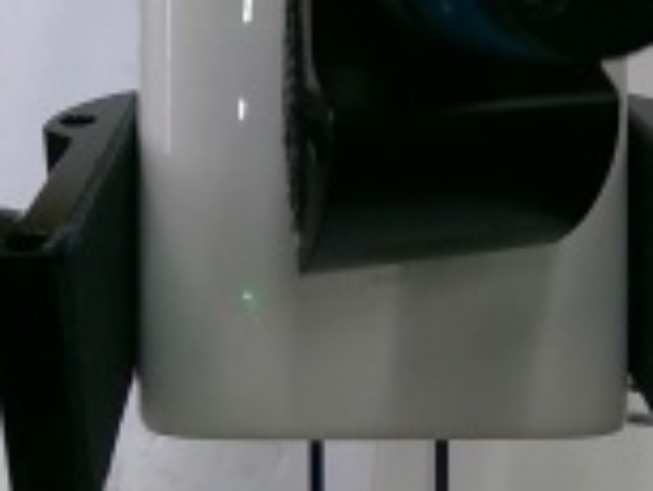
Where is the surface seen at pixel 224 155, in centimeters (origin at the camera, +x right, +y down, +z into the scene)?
(-0.9, -0.8, 8.2)

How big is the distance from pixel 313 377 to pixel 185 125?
0.084ft

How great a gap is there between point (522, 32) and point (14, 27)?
25.7 cm

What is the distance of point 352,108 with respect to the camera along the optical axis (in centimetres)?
8.3

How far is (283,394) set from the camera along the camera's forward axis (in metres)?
0.086

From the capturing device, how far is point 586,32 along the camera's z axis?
0.083m

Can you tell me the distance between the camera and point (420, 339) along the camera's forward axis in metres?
0.087

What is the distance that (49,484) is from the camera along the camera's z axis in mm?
75

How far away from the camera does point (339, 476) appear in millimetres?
238

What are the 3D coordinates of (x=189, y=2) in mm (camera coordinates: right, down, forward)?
(-12, -22, 81)

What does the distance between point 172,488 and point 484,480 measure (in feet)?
0.293

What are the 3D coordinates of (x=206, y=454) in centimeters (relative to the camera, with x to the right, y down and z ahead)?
(-3.2, 5.4, 24.9)

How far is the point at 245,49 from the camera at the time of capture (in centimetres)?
8.2

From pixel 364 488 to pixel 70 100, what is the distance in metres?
0.148

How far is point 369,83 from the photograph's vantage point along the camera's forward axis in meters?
0.086

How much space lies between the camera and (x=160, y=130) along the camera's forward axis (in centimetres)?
8.2
